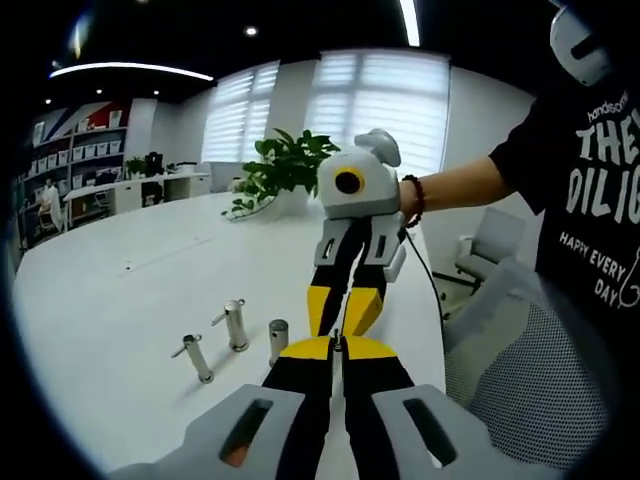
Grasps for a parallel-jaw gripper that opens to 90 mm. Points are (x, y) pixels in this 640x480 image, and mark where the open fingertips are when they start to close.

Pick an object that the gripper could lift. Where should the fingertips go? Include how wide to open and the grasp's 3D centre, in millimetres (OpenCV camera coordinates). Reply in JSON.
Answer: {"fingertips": [[220, 312], [251, 340]], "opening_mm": 61, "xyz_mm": [-111, 94, 211]}

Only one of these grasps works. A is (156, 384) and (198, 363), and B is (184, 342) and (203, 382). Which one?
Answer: B

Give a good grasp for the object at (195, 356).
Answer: [[173, 373], [213, 351]]

